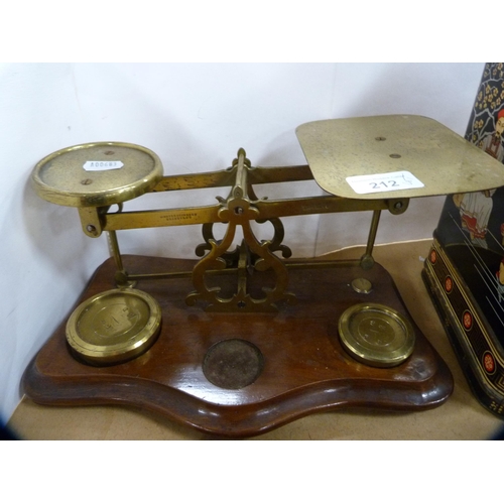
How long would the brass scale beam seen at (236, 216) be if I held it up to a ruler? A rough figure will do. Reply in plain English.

That's around 0.22 m.

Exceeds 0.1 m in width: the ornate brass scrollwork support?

Nope.

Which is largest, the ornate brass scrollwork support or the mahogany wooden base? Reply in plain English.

the mahogany wooden base

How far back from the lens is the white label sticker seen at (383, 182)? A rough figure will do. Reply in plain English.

Approximately 0.42 m.

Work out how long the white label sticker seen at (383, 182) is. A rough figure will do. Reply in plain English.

Maybe 0.04 m.

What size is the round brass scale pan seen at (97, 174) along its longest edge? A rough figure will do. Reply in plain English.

Probably 0.09 m.

